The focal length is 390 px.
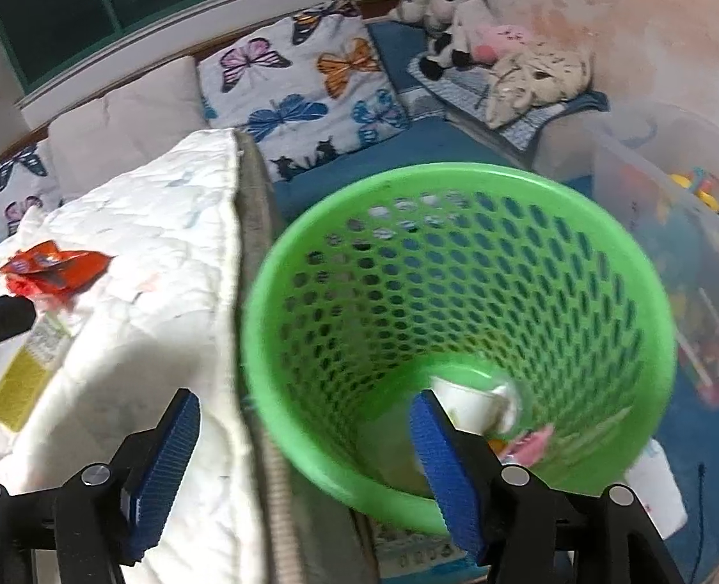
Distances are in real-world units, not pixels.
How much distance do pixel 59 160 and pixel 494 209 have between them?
1335mm

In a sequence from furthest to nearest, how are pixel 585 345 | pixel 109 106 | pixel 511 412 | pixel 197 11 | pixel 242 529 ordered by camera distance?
pixel 197 11
pixel 109 106
pixel 511 412
pixel 585 345
pixel 242 529

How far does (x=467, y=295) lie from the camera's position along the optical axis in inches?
15.14

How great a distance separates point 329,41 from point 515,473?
3.985 feet

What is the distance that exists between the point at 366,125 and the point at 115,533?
47.21 inches

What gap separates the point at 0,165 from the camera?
0.89m

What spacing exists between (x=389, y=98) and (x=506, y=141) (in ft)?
1.51

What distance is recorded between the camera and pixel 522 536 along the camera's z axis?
5.8 cm

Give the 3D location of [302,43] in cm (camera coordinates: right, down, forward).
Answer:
(-14.4, -73.2, 98.7)

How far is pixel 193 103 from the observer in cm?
100.7

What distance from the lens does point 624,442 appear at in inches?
5.86

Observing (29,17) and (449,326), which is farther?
(29,17)

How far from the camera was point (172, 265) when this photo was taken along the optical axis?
302 mm

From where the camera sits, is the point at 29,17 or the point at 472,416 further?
the point at 29,17

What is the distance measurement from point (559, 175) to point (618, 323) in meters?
0.67

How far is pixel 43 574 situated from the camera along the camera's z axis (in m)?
0.12

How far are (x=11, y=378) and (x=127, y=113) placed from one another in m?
1.08

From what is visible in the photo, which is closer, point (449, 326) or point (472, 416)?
point (472, 416)

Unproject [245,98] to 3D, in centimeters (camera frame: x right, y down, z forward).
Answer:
(-31.5, -56.9, 101.8)

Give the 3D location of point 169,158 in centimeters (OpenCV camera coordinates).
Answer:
(-28.5, -20.7, 52.8)

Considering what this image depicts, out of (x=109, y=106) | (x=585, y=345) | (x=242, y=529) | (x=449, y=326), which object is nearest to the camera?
(x=242, y=529)

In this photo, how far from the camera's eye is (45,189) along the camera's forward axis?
0.99 m

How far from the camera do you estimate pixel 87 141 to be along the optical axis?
0.97 meters
